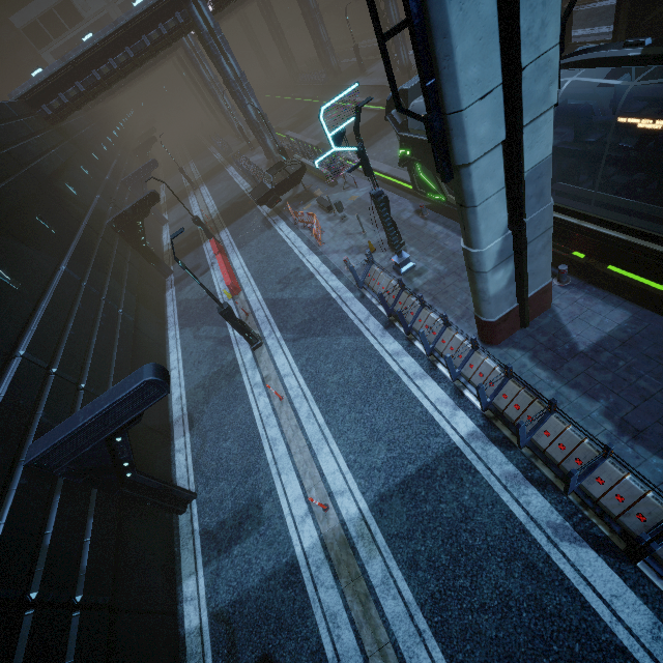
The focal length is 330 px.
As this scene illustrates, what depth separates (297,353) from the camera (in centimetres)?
1326

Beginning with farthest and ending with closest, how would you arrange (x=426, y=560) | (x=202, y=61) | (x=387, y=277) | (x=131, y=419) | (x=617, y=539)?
(x=202, y=61) > (x=387, y=277) > (x=131, y=419) > (x=426, y=560) > (x=617, y=539)

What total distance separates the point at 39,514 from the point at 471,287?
11.3m

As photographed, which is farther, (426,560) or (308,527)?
(308,527)

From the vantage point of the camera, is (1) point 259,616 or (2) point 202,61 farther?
(2) point 202,61

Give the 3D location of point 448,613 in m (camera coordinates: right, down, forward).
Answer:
(2.35, 5.68, 6.68)

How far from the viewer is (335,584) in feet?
25.7

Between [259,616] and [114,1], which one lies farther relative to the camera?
[114,1]

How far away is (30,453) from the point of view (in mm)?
7715

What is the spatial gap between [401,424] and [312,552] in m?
4.04

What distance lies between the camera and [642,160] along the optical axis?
23.0 feet

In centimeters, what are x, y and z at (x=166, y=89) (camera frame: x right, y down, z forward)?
(-3956, -5792, 7938)

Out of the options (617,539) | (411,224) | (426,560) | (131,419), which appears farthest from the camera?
(411,224)

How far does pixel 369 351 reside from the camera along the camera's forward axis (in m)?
11.7

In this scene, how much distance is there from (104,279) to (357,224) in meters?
13.0

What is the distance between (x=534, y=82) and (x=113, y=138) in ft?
160

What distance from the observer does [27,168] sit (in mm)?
16344

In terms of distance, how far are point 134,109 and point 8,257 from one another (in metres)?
91.4

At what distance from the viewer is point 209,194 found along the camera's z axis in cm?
3291

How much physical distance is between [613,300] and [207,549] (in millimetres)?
13543

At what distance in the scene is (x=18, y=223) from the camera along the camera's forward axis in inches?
525

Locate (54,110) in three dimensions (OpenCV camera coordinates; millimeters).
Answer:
(-18691, -14918, 22359)

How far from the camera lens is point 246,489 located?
1044 cm
